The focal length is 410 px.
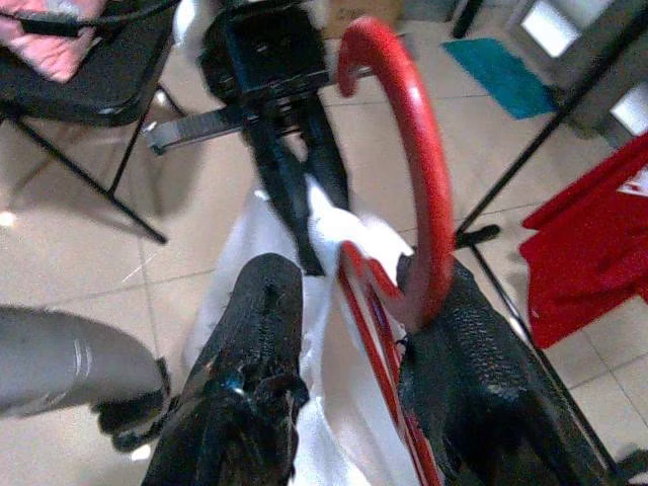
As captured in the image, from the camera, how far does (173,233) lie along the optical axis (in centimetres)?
102.7

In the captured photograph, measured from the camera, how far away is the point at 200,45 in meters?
0.186

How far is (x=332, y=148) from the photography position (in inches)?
7.16

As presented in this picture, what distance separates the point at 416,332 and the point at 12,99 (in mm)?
893

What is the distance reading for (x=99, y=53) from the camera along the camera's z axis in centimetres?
80.5

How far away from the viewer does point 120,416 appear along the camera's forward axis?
1.593 ft

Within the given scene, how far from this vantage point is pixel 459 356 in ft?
0.203

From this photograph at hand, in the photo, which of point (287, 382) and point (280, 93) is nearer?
point (287, 382)

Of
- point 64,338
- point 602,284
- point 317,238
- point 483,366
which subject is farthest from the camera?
point 602,284

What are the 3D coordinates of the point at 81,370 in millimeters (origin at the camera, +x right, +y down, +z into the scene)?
(-229, 127, 382)

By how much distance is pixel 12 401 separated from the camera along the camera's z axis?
1.036ft

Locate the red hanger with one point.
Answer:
[430, 182]

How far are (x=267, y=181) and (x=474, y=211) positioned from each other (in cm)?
91.4

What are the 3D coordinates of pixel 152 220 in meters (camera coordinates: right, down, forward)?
(-0.437, -0.038, 1.036)

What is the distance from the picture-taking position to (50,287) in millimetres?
914

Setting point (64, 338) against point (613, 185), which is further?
point (613, 185)

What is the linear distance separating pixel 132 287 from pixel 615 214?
3.303 ft

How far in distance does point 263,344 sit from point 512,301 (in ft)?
3.751
